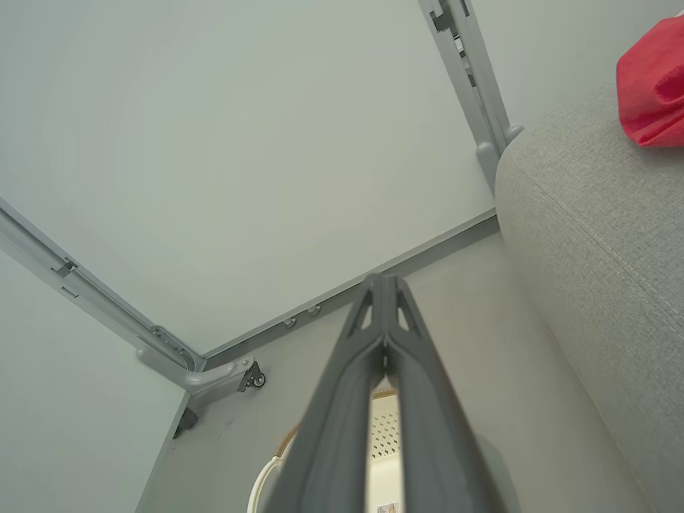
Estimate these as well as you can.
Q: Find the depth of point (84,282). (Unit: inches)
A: Approx. 34.8 inches.
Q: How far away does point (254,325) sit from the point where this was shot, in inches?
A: Approx. 39.2 inches.
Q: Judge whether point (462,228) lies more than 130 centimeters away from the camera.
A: No.
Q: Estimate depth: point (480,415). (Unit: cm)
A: Approx. 53.9 centimeters.
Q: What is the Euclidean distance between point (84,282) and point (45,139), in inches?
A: Approx. 13.3 inches.
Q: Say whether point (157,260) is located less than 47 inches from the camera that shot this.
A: Yes.
